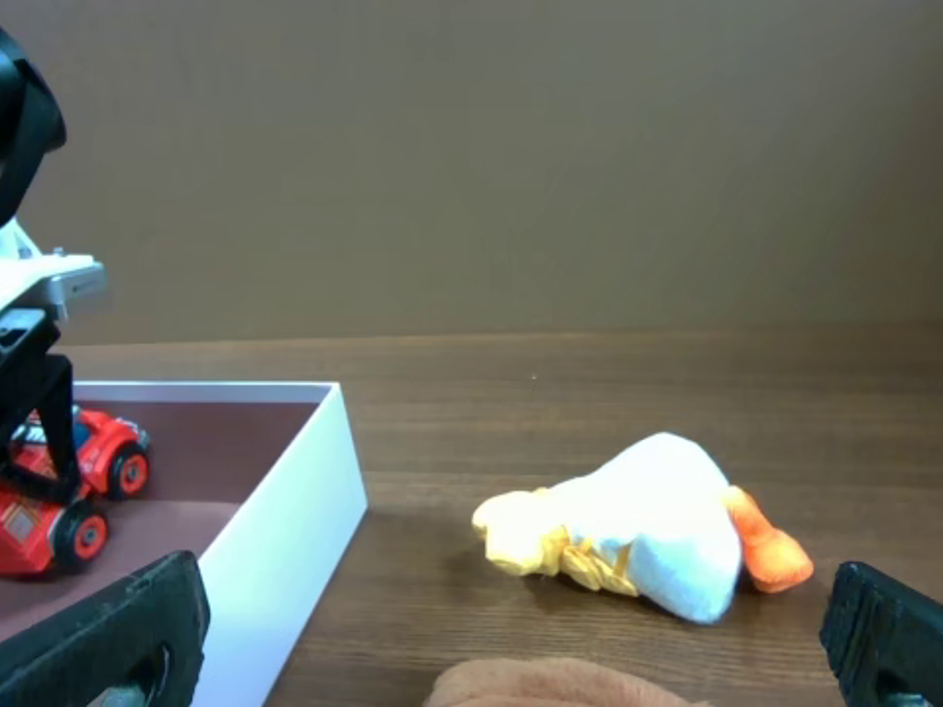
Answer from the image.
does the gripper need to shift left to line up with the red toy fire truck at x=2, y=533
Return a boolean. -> true
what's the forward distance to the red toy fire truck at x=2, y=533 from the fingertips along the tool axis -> About 0.169 meters.
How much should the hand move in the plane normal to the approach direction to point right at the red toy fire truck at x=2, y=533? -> 0.256 meters to the left; 0.137 meters down.
